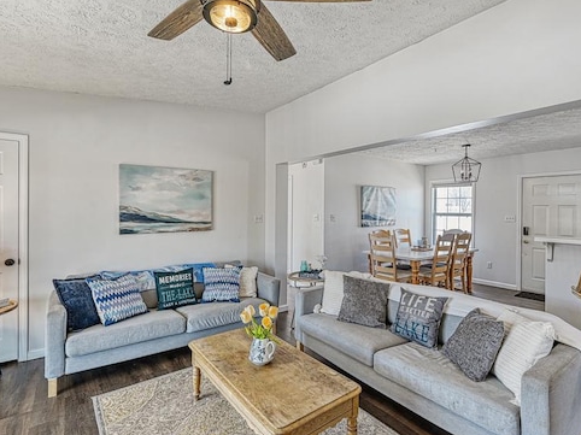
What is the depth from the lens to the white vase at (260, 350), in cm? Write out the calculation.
Opposite edges: (261, 338), (261, 366)
Real size parallel to the image plane ≈ 17.4 cm
Size in the image = 366 - 338 = 28 px
Focal length ≈ 340 px
Distance = focal length × real size / size in the image = 340 × 17.4 / 28 = 211.3 cm
